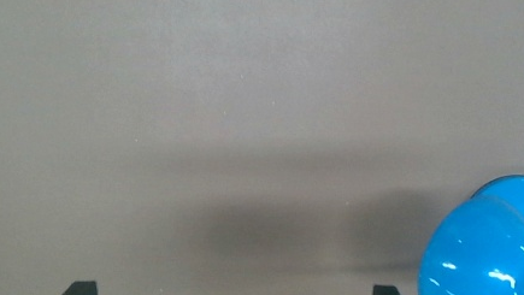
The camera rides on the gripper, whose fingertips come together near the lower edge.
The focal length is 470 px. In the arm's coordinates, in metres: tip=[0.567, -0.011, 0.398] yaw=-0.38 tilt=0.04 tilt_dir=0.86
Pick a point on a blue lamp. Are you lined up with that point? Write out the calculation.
Blue lamp: at (490, 278)
Spot straight below the gripper: (254, 147)
Error right in the image ~ 0.175 m
Error up in the image ~ -0.070 m
Image right, in the arm's axes = (cos(yaw), sin(yaw)) = (cos(-0.38), sin(-0.38)) = (0.929, -0.371)
Image up, in the arm's axes = (-sin(yaw), cos(yaw)) = (0.371, 0.929)
Move = error right * image right + error up * image up = 0.175 * (0.929, -0.371) + (-0.070) * (0.371, 0.929) = (0.137, -0.130) m
Goal = tip + move = (0.567, -0.011) + (0.137, -0.130) = (0.704, -0.141) m
Distance to move = sqrt(0.137**2 + (-0.130)**2) = 0.189 m
Lined up (within 0.02 m)? 0.189 >= 0.02, so no
